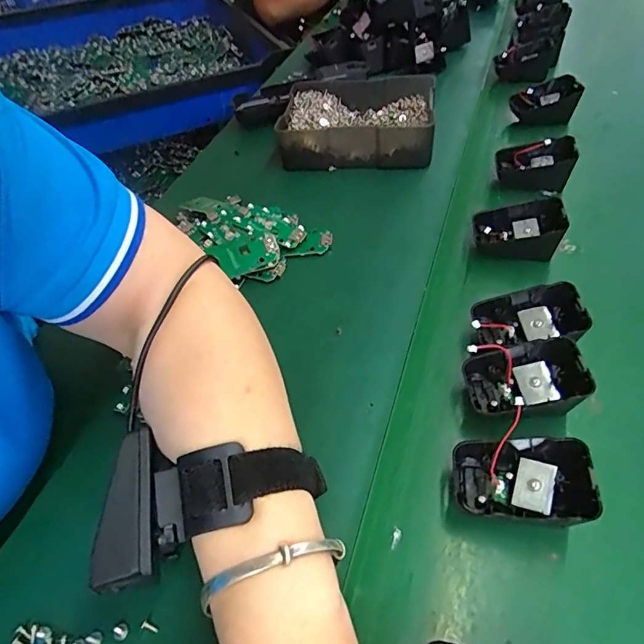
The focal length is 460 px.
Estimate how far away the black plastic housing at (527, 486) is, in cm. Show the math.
Endpoints: (451, 486), (598, 486)
True span ≈ 8.2 cm
Span in pixels = 598 − 451 = 147 px
Depth = focal length × true span / span in pixels = 460 × 8.2 / 147 = 25.7 cm
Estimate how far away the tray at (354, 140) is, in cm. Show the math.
Endpoints: (274, 126), (434, 123)
True span ≈ 17.6 cm
Span in pixels = √((434 − 274)² + (126 − 123)²) = 160 px
Depth = focal length × true span / span in pixels = 460 × 17.6 / 160 = 50.6 cm
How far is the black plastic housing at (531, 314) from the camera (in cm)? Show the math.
Endpoints: (471, 323), (588, 312)
True span ≈ 8.2 cm
Span in pixels = √((588 − 471)² + (323 − 312)²) = 118 px
Depth = focal length × true span / span in pixels = 460 × 8.2 / 118 = 32.0 cm
